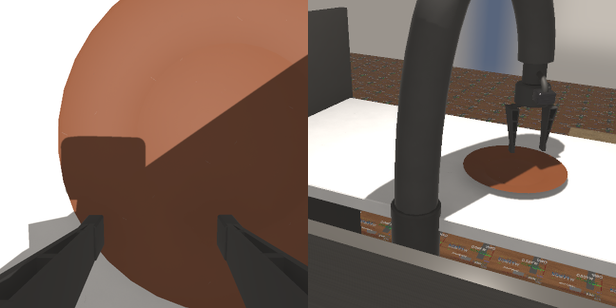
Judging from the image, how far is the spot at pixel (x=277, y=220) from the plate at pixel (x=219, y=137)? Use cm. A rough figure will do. approximately 7cm
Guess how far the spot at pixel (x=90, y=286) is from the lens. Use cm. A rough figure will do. approximately 16cm
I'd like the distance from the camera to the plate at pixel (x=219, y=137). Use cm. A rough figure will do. approximately 15cm
